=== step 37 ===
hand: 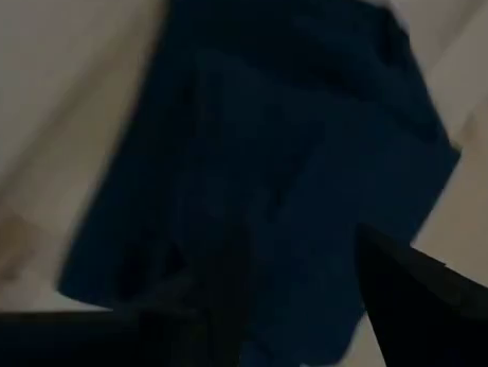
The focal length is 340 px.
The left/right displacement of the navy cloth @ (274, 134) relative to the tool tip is 12 mm to the left.
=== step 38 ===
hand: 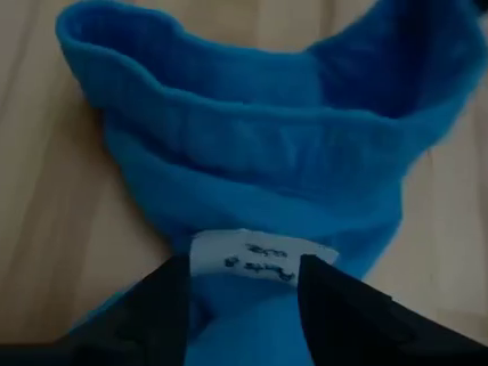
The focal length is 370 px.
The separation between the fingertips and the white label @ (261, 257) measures 38 mm.
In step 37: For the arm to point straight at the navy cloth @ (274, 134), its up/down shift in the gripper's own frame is 14 mm up.
